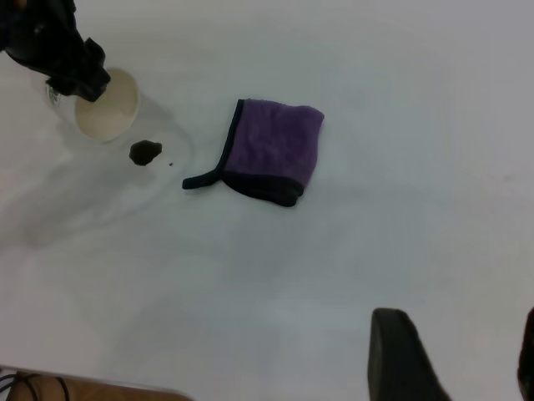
Prompt: what is distance of the rag to the camera
Response: 22.8 inches

Prompt: Quick one: is the stain under 0.6 inches wide? Return a boolean.
Response: false

Prompt: Estimate, in the real 3D scene, the distance from the rag at (275, 150) to the stain at (145, 152).
Response: 6.2 inches

Prompt: How far away from the viewer does the stain sit?
Response: 24.0 inches

